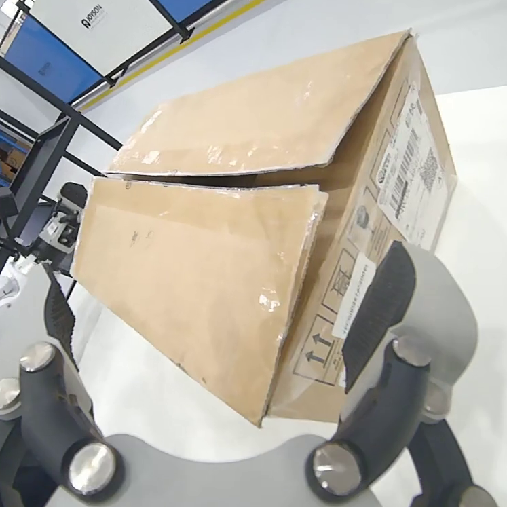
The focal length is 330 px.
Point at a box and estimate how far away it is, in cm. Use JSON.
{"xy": [256, 204], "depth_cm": 18.9}
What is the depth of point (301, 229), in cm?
16.0
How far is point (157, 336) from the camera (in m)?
0.231
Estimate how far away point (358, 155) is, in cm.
18.3
